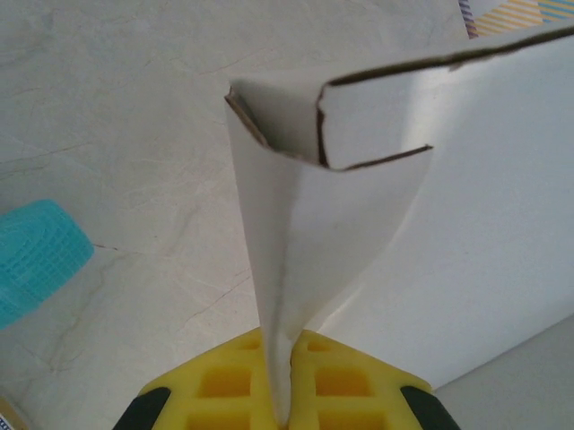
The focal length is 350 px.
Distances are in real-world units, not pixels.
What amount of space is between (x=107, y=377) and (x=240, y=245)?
0.117 metres

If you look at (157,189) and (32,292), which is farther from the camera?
(157,189)

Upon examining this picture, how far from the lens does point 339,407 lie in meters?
0.059

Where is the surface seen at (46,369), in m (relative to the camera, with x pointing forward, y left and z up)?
(0.183, 0.124, -0.081)

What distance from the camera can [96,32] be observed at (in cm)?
22.1

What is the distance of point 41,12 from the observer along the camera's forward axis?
0.205m

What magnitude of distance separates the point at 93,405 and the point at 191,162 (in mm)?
158

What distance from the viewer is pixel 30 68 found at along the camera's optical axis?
0.198 m

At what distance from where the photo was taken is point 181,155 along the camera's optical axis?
0.243m

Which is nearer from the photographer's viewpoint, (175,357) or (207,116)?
(175,357)

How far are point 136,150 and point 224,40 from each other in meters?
0.120

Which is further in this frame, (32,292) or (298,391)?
(32,292)

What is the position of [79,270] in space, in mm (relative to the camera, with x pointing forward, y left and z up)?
(198, 115, -31)

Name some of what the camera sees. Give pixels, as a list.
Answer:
- box (297, 232)

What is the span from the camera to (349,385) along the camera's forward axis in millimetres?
73

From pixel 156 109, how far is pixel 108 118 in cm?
3.2

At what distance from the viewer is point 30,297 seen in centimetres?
15.4

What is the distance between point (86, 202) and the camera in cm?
20.5
